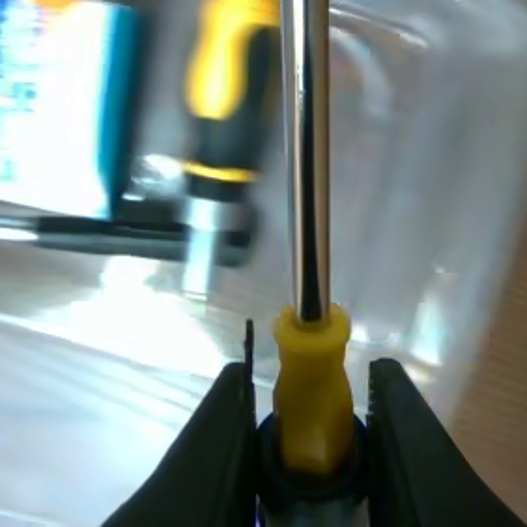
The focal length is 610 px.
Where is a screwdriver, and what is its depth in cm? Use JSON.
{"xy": [232, 66], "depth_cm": 20.1}
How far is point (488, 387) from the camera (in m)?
0.260
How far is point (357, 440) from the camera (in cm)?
8.1
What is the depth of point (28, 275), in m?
0.252
